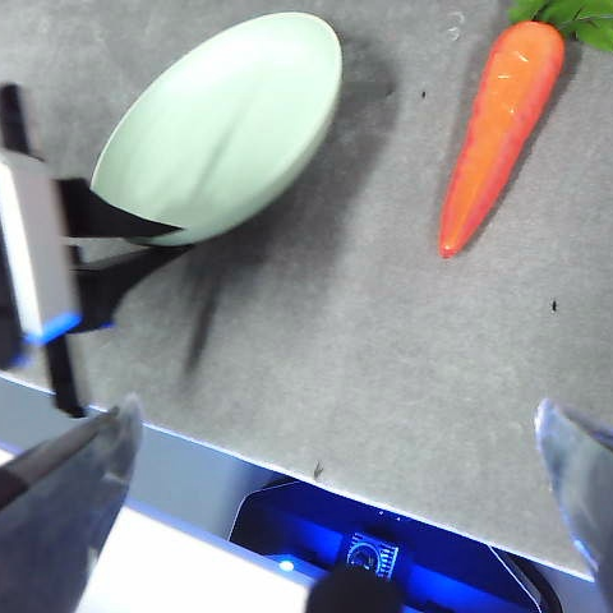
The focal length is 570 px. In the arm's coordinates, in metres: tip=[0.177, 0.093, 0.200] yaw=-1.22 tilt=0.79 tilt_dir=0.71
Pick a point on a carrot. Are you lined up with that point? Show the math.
Carrot: pixel (501, 127)
Where the gripper would land if lowered straight down: (461, 474)
Offset right in the picture ≈ 0.038 m
Offset up in the picture ≈ 0.182 m
Picture right, in the arm's axes = (cos(yaw), sin(yaw)) = (cos(-1.22), sin(-1.22)) = (0.344, -0.939)
Picture up, in the arm's axes = (-sin(yaw), cos(yaw)) = (0.939, 0.344)
Move = offset right · picture right + offset up · picture up = 0.038 · (0.344, -0.939) + 0.182 · (0.939, 0.344) = (0.184, 0.027) m
Goal = tip + move = (0.177, 0.093) + (0.184, 0.027) = (0.361, 0.120) m
Distance to move = √(0.184² + 0.027²) = 0.186 m
Lined up (within 0.02 m)? 0.186 ≥ 0.02, so no
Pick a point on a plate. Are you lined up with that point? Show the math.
Plate: pixel (226, 121)
Where the gripper would land if lowered straight down: (461, 474)
Offset right in the picture ≈ -0.147 m
Offset up in the picture ≈ 0.241 m
Picture right, in the arm's axes = (cos(yaw), sin(yaw)) = (cos(-1.22), sin(-1.22)) = (0.344, -0.939)
Picture up, in the arm's axes = (-sin(yaw), cos(yaw)) = (0.939, 0.344)
Move = offset right · picture right + offset up · picture up = -0.147 · (0.344, -0.939) + 0.241 · (0.939, 0.344) = (0.176, 0.221) m
Goal = tip + move = (0.177, 0.093) + (0.176, 0.221) = (0.353, 0.314) m
Distance to move = √(0.176² + 0.221²) = 0.283 m
Lined up (within 0.02 m)? 0.283 ≥ 0.02, so no
